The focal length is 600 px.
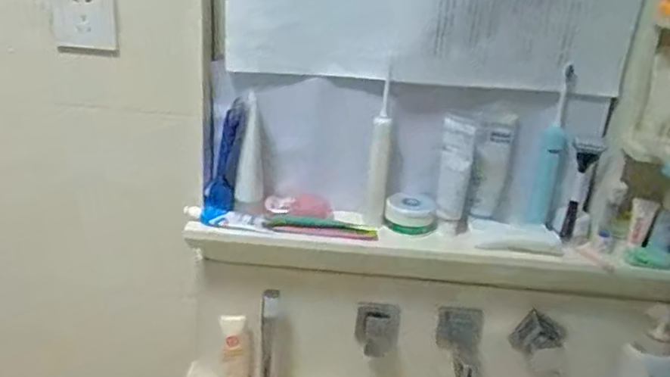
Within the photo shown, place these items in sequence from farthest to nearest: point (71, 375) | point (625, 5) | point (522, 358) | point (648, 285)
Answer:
point (71, 375)
point (522, 358)
point (648, 285)
point (625, 5)

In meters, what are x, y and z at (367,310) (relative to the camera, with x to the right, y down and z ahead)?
(0.045, 0.172, 0.846)

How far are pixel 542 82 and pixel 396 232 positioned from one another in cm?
26.8

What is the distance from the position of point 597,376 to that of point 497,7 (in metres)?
0.518

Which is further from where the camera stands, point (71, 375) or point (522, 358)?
point (71, 375)

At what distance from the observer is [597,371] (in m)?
0.832

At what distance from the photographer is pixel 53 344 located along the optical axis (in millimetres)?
1009

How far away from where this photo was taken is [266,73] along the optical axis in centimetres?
78.8

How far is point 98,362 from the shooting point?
100.0cm

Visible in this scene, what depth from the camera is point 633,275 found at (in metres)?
0.802

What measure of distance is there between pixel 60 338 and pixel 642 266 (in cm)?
90.6

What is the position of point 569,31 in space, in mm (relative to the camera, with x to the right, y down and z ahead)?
(293, -196, 750)

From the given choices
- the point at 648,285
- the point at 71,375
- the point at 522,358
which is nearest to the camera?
the point at 648,285

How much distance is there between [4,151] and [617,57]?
879 millimetres

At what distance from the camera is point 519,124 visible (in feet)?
2.575

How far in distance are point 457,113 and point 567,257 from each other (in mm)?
243

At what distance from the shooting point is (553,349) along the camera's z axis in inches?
33.91

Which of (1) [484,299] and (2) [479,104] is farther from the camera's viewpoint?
(1) [484,299]

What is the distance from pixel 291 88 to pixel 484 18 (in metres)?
0.260

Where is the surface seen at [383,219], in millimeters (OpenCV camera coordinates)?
(66, 42, 819)

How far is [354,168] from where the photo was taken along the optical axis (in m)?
0.825

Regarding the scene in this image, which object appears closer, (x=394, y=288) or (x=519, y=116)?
(x=519, y=116)

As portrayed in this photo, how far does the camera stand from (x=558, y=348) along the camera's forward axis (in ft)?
2.809
